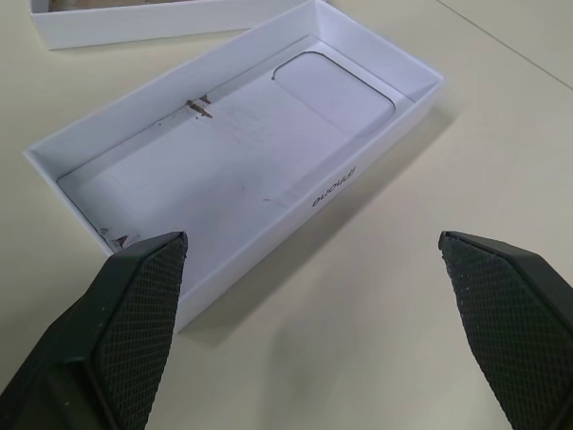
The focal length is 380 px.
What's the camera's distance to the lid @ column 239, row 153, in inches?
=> 7.6
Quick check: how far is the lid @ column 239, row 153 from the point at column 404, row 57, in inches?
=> 4.3
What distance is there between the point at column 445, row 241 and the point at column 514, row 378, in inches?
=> 1.5
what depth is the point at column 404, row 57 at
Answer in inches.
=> 8.3
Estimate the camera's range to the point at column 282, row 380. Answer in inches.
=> 5.4
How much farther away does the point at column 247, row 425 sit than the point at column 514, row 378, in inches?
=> 2.2
